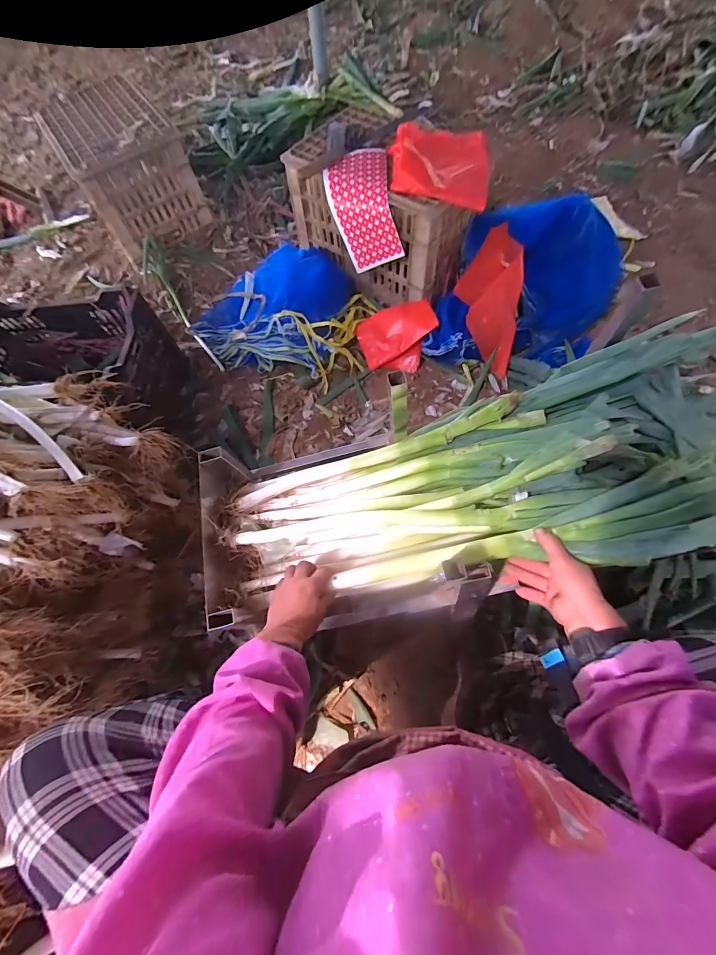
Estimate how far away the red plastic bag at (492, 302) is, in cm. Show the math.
Edges: (503, 223), (482, 360)
Actual size ≈ 36.4 cm
Size in the image = √((503 − 482)² + (360 − 223)²) = 139 px
Focal length ≈ 370 px
Distance = focal length × actual size ÷ size in the image = 370 × 36.4 ÷ 139 = 96.9 cm
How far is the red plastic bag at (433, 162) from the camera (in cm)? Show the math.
Edges: (391, 169), (490, 169)
Actual size ≈ 24.4 cm
Size in the image = 490 − 391 = 99 px
Distance = focal length × actual size ÷ size in the image = 370 × 24.4 ÷ 99 = 91.2 cm
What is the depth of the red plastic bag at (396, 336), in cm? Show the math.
Edges: (357, 327), (438, 326)
Actual size ≈ 22.7 cm
Size in the image = √((438 − 357)² + (327 − 326)²) = 81 px
Distance = focal length × actual size ÷ size in the image = 370 × 22.7 ÷ 81 = 103.7 cm
